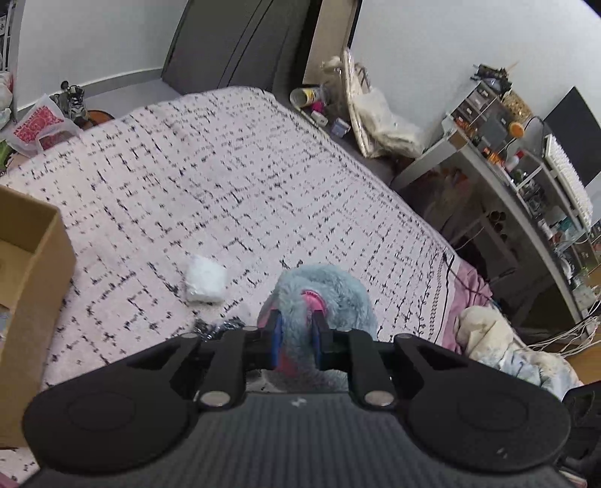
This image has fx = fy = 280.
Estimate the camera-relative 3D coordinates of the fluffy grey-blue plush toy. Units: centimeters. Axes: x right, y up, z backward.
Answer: 2.0, -2.3, -16.2
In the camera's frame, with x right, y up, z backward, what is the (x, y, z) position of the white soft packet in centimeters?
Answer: -9.1, -3.0, -26.7
